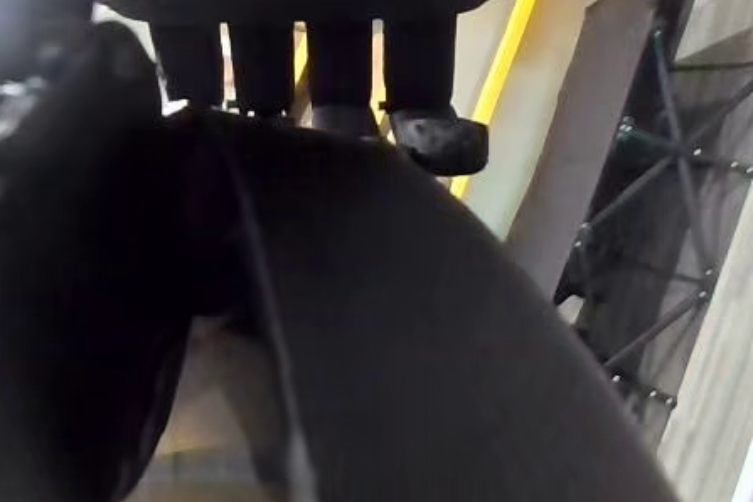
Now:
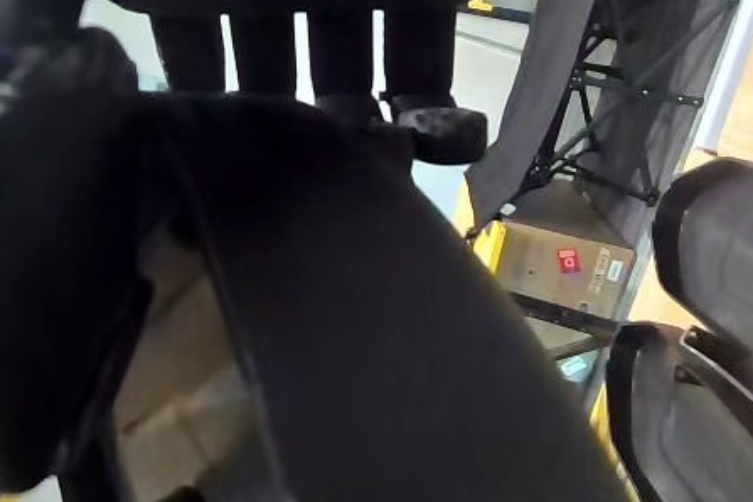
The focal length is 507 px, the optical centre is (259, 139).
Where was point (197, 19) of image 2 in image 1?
on the gripper
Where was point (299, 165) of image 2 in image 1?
moved
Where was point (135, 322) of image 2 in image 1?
on the gripper
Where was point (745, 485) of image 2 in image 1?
out of view
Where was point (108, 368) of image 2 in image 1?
on the gripper
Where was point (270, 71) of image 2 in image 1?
moved
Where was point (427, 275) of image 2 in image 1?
on the gripper
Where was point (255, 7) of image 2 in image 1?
on the gripper
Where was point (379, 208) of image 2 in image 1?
on the gripper
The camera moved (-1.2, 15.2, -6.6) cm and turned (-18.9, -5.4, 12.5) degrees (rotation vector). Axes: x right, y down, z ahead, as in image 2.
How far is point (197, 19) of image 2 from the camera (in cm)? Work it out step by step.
In image 1: it moves with the camera, so can't triangulate
Estimated depth ≈ 10.8 cm
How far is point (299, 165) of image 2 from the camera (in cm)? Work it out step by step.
In image 1: it moved, so can't triangulate
Estimated depth ≈ 6.6 cm
